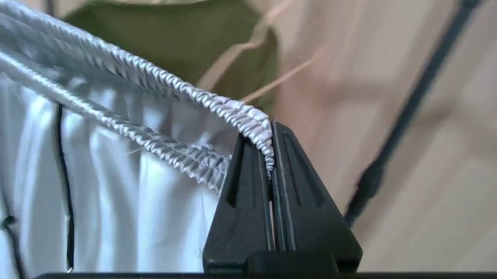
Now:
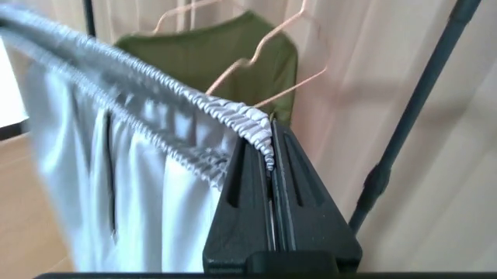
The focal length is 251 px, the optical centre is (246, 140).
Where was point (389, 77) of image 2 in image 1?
[377, 76]
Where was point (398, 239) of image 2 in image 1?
[382, 248]
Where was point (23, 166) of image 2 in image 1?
out of view
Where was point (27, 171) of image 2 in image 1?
out of view
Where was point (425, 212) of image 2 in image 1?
[409, 219]
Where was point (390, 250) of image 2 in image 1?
[373, 260]
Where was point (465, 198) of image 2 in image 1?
[449, 204]
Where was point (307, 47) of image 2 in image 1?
[292, 43]
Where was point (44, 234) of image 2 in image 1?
out of view
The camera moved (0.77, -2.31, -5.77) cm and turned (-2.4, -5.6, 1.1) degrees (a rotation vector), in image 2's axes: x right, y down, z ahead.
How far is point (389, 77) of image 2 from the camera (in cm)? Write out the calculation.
Match in image 1: (377, 76)
Lens distortion: small
Corrected for the turn = (377, 76) rotated by (2.4, 5.6, -1.1) degrees = (410, 58)
Parallax in x = 410 − 389 = 21 px
Pixels from centre = 410 − 246 = 164 px
Depth = (focal length × move right − pixels from centre × move ahead) / parallax = (251 × 0.77 − 164 × (-5.77)) / 21 = (193.27 − (-946.28)) / 21 = 1139.55 / 21 = 54.3 cm
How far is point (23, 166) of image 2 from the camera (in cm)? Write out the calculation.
Match in image 1: out of view, so can't triangulate
Estimated depth ≈ 129.4 cm
